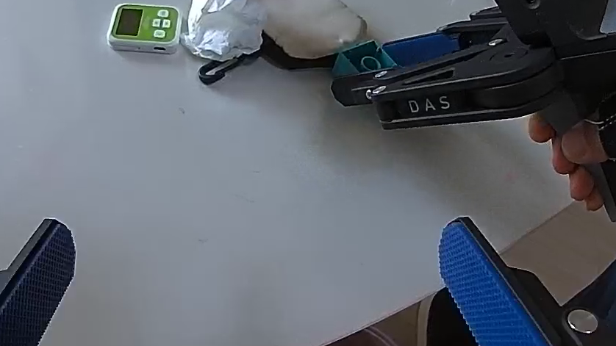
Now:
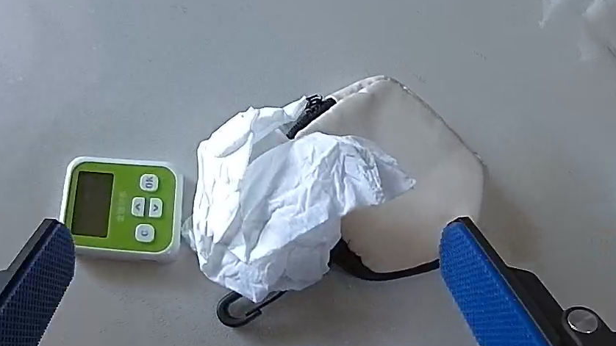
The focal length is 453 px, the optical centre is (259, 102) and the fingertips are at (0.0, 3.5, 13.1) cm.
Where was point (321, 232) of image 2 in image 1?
[255, 11]
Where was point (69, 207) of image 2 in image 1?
[115, 24]
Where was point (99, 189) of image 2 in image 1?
[134, 16]
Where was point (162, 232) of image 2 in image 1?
[169, 34]
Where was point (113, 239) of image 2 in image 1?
[141, 36]
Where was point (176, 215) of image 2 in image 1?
[177, 28]
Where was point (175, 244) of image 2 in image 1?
[176, 40]
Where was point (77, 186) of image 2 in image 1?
[121, 14]
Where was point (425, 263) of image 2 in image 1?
[321, 57]
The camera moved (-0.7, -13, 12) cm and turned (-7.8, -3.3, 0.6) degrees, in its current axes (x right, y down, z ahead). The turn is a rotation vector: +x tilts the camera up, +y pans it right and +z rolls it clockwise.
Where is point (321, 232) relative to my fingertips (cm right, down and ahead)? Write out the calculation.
In image 1: (255, 11)
Lens distortion: small
Corrected for the turn = (255, 11) rotated by (7.8, 3.3, -0.6) degrees = (280, -56)
Shift in y = -56 − 232 = -288 px
Pixels from centre = -56 − 102 = -158 px
Depth = (focal length × move down − pixels from centre × move ahead) ÷ shift = (453 × (-13) − (-158) × 12) ÷ (-288) = (-5889 − (-1896)) ÷ (-288) = -3993 ÷ (-288) = 13.9 cm
Right of the camera = (x − centre x) × depth ÷ focal length = (321 − 259) × 13.9 ÷ 453 = 1.9 cm
Down from the camera = (y − centre y) × depth ÷ focal length = (232 − 102) × 13.9 ÷ 453 = 4.0 cm
Offset = (right, down, depth) − fingertips = (1.9, 4.0, 13.9) − (0.0, 3.5, 13.1) = (1.9, 0.5, 0.8) cm
Would the fingertips close on that exact spot? maybe
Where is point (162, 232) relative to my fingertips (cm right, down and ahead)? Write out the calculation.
In image 1: (169, 34)
Lens distortion: small
Corrected for the turn = (169, 34) rotated by (7.8, 3.3, -0.6) degrees = (193, -29)
Shift in y = -29 − 232 = -261 px
Pixels from centre = -29 − 102 = -131 px
Depth = (focal length × move down − pixels from centre × move ahead) ÷ shift = (453 × (-13) − (-131) × 12) ÷ (-261) = (-5889 − (-1572)) ÷ (-261) = -4317 ÷ (-261) = 16.5 cm
Right of the camera ≈ -3.7 cm
Down from the camera ≈ 5.0 cm
Offset = (right, down, depth) − fingertips = (-3.7, 5.0, 16.5) − (0.0, 3.5, 13.1) = (-3.7, 1.5, 3.4) cm
Would the fingertips close on that exact spot? no
